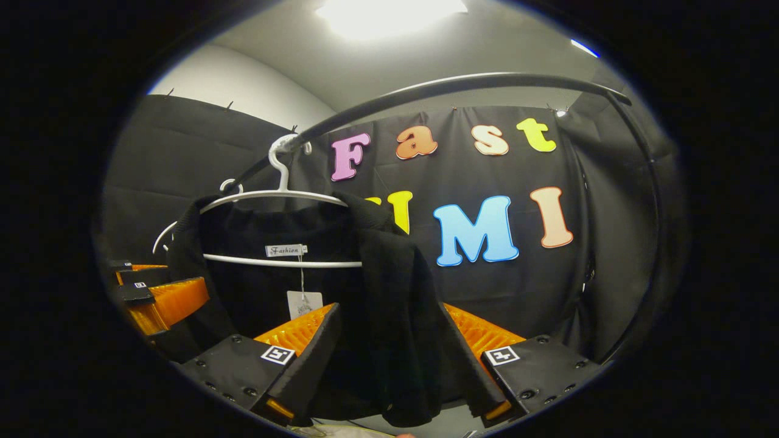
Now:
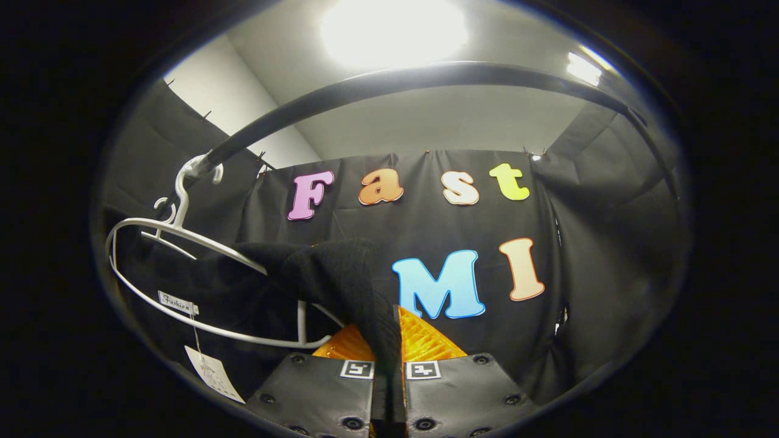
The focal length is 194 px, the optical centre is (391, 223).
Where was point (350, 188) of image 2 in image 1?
[386, 146]
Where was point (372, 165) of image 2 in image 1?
[404, 124]
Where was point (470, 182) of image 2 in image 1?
[498, 135]
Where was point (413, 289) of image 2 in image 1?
[454, 234]
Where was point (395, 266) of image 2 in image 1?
[436, 213]
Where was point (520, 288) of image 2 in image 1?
[550, 235]
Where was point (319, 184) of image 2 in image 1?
[356, 145]
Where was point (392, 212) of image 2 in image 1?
[429, 164]
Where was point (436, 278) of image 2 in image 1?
[473, 223]
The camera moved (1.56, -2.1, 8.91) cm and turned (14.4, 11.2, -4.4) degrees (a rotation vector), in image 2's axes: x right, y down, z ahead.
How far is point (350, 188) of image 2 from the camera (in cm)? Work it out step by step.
Match in image 1: (386, 146)
Lens distortion: too large to triangulate
Depth by eye ≈ 101.5 cm
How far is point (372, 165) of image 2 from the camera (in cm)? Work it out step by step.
Match in image 1: (404, 124)
Lens distortion: too large to triangulate
Depth by eye ≈ 110.2 cm
